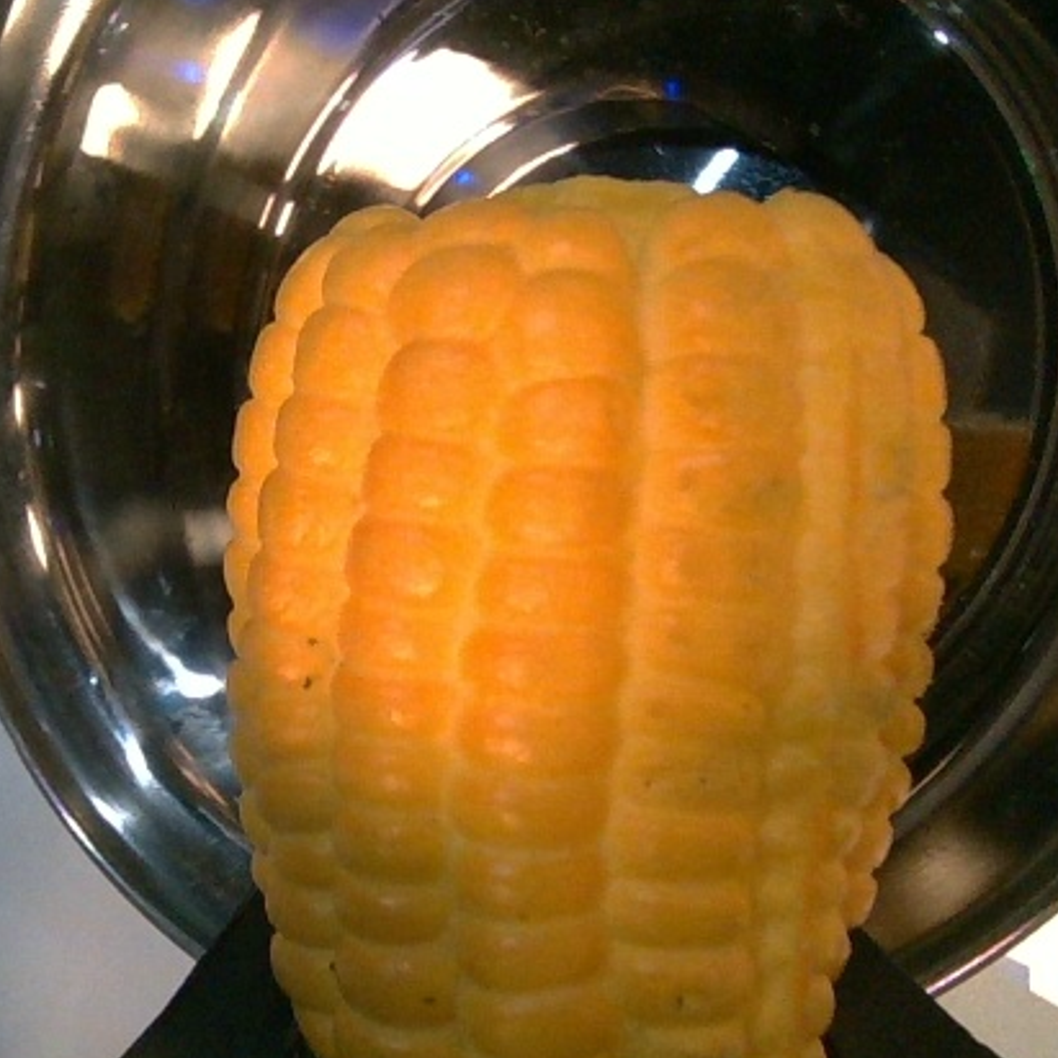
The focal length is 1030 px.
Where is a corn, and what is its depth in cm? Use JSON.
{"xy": [590, 513], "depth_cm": 6.2}
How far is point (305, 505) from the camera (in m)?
0.069
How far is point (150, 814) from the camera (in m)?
0.205
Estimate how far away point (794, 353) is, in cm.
6.4
